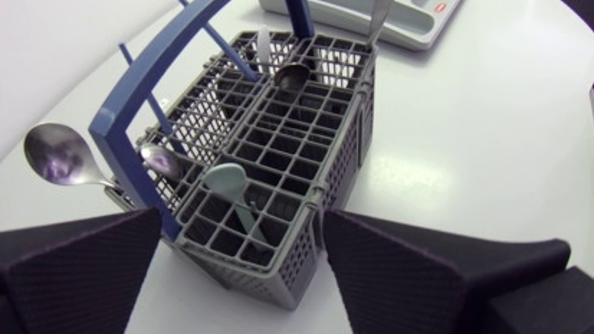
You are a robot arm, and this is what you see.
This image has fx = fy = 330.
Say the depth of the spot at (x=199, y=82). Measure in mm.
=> About 277 mm.
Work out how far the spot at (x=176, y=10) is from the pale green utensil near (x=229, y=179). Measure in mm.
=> About 650 mm.
